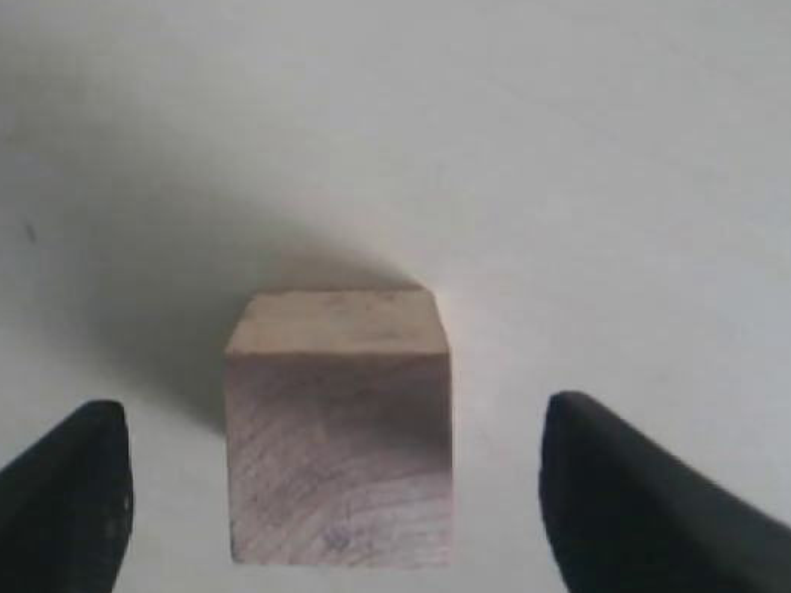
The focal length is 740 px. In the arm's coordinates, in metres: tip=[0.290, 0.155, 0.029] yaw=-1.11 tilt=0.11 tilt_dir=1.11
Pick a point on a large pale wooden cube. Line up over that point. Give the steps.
Large pale wooden cube: pixel (338, 375)
Going straight down, the gripper lands at: (337, 438)
Gap right in the image ~ 0.000 m
Gap up in the image ~ 0.010 m
Image right, in the arm's axes = (cos(yaw), sin(yaw)) = (cos(-1.11), sin(-1.11)) = (0.445, -0.896)
Image up, in the arm's axes = (-sin(yaw), cos(yaw)) = (0.896, 0.445)
Move = gap right * image right + gap up * image up = 0.000 * (0.445, -0.896) + 0.010 * (0.896, 0.445) = (0.009, 0.004) m
New position = tip + move = (0.290, 0.155) + (0.009, 0.004) = (0.299, 0.159) m
Distance to move = sqrt(0.009**2 + 0.004**2) = 0.010 m
Lined up to begin with (within 0.02 m)? 0.010 < 0.02, so yes
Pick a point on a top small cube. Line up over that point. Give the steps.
Top small cube: pixel (307, 322)
Going straight down, the gripper lands at: (337, 438)
Gap right in the image ~ -0.007 m
Gap up in the image ~ 0.013 m
Image right, in the arm's axes = (cos(yaw), sin(yaw)) = (cos(-1.11), sin(-1.11)) = (0.445, -0.896)
Image up, in the arm's axes = (-sin(yaw), cos(yaw)) = (0.896, 0.445)
Move = gap right * image right + gap up * image up = -0.007 * (0.445, -0.896) + 0.013 * (0.896, 0.445) = (0.009, 0.012) m
New position = tip + move = (0.290, 0.155) + (0.009, 0.012) = (0.299, 0.167) m
Distance to move = sqrt(0.009**2 + 0.012**2) = 0.015 m
Lined up to begin with (within 0.02 m)? 0.015 < 0.02, so yes
